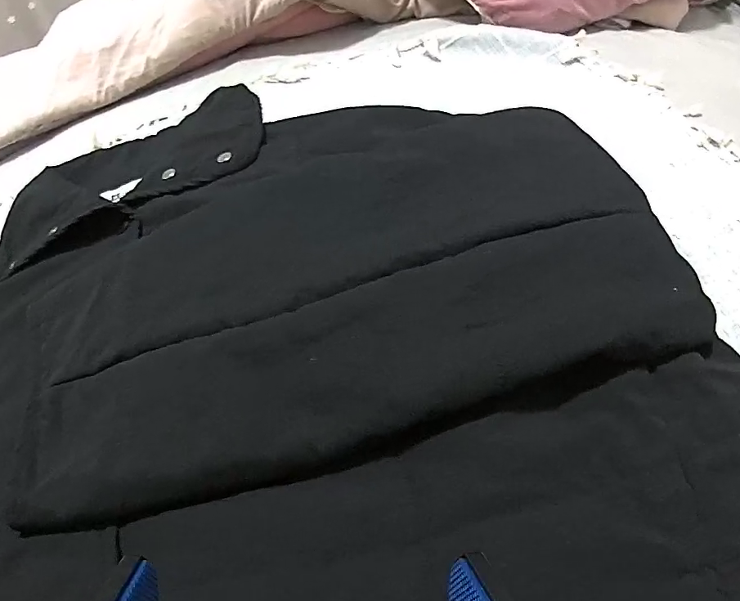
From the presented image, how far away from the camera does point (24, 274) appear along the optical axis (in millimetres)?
321

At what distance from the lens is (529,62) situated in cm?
48.0

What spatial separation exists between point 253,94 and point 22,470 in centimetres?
35.3

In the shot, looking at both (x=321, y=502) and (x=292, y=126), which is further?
(x=292, y=126)

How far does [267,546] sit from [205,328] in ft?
0.343

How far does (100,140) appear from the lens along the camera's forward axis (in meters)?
0.522

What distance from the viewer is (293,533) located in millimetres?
166

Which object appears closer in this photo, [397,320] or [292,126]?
[397,320]

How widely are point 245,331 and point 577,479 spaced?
146 millimetres

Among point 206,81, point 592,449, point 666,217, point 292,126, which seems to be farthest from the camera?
point 206,81

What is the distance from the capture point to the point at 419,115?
13.67 inches

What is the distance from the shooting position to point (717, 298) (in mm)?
230

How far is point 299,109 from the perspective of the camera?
0.448 meters

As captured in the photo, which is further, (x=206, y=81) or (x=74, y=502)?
(x=206, y=81)

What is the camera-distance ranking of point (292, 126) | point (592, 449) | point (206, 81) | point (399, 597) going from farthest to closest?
point (206, 81), point (292, 126), point (592, 449), point (399, 597)

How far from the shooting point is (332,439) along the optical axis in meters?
0.185

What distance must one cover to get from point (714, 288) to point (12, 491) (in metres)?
0.381

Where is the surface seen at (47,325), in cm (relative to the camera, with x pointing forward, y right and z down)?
(27.1, -19.8, 0.5)

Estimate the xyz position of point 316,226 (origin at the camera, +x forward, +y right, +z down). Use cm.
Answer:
(26.5, -2.7, -4.0)

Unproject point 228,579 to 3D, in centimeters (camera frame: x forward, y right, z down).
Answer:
(15.5, -5.0, 9.8)

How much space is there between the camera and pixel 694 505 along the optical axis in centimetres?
14.6

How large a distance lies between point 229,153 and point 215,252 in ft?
0.413

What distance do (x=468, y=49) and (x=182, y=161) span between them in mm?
336
